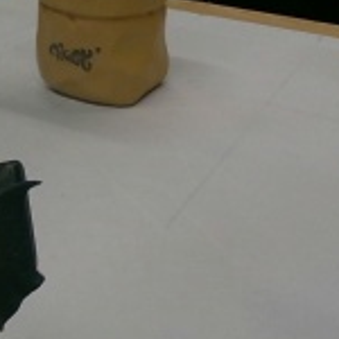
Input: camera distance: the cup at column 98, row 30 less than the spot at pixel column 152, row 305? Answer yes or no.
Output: no
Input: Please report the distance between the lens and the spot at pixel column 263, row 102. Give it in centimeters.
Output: 31.8
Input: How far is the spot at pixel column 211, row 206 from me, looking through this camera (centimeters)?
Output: 23.3
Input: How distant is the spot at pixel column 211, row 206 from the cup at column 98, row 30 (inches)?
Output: 5.1
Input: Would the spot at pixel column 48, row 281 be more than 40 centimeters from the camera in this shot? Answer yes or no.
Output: no
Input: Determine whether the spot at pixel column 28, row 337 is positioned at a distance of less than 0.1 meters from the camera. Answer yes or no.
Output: no
